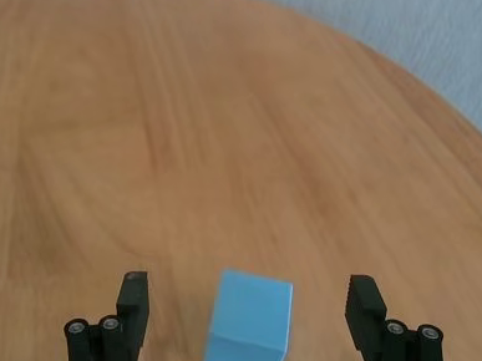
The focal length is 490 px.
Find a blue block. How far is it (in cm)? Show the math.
Location: (252, 318)
Opposite edges: (212, 318), (288, 335)
Size in the image = √((288 − 212)² + (335 − 318)²) = 78 px
Physical size ≈ 2.9 cm
Distance = focal length × physical size ÷ size in the image = 490 × 2.9 ÷ 78 = 18.2 cm
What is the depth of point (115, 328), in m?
0.14
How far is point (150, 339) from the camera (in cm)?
21.0
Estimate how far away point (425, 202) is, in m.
0.29
